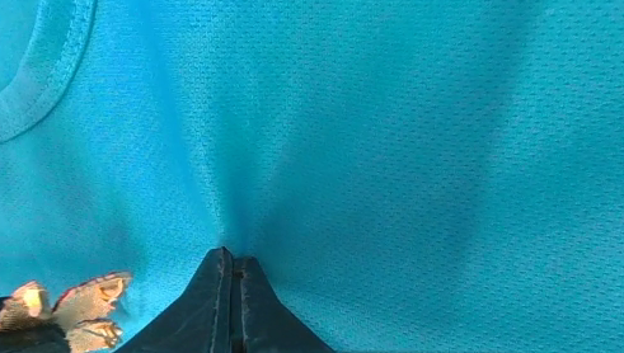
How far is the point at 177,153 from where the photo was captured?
146mm

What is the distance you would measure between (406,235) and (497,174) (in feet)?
0.08

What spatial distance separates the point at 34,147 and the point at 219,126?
74mm

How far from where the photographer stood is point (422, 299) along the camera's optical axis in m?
0.13

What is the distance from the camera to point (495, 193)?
118mm

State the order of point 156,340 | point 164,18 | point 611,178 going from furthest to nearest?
1. point 164,18
2. point 611,178
3. point 156,340

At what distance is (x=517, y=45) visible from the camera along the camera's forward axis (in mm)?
110

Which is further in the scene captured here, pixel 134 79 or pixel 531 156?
pixel 134 79

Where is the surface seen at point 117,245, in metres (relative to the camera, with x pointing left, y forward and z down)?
(0.061, 0.165, 0.022)

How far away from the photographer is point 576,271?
116 mm

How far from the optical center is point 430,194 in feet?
0.40

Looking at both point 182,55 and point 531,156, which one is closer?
point 531,156

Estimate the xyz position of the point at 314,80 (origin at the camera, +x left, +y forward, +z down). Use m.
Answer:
(0.000, 0.126, -0.021)

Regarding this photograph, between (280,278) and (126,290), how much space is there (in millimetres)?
51

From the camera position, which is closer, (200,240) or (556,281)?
(556,281)

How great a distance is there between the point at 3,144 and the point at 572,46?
0.540 feet

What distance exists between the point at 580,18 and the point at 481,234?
0.148 ft

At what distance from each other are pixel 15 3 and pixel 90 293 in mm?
90

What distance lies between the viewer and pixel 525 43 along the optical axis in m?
0.11

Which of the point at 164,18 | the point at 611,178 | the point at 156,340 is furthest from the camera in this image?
the point at 164,18

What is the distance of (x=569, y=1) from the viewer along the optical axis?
0.344 ft

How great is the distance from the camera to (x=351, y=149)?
127 mm

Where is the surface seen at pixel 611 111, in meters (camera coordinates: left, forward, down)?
(-0.053, 0.107, -0.012)
